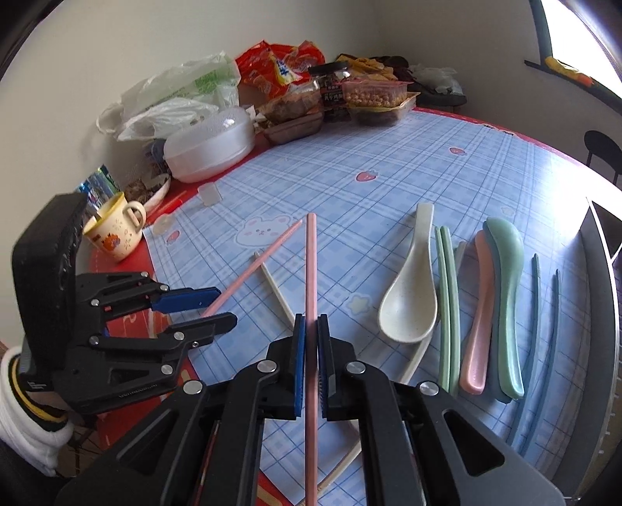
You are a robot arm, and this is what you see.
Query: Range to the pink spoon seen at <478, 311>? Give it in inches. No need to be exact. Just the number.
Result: 5
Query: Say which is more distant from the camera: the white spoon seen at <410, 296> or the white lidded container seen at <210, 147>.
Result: white lidded container
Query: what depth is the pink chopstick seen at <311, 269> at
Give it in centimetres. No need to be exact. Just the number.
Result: 15
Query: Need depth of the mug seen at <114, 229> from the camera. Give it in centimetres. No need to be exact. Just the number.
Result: 27
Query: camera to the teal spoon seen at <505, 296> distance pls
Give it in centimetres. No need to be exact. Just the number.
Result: 12
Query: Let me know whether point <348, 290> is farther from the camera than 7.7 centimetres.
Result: yes
